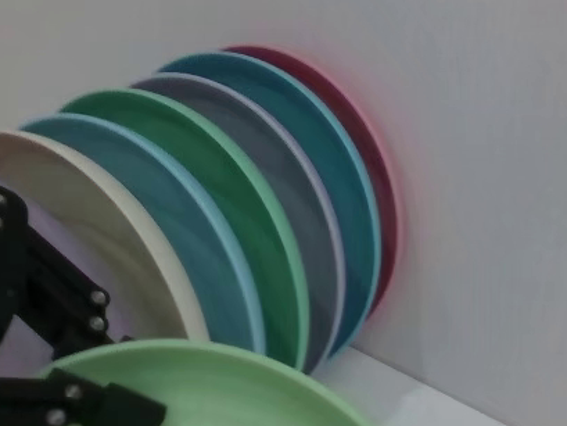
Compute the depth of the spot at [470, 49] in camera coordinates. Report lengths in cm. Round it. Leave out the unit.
42

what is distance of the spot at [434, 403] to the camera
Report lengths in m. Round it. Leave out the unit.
0.51

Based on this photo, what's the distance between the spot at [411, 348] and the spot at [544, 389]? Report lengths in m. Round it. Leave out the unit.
0.08

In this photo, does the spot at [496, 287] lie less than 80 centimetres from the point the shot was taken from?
yes

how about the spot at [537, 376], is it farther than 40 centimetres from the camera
yes

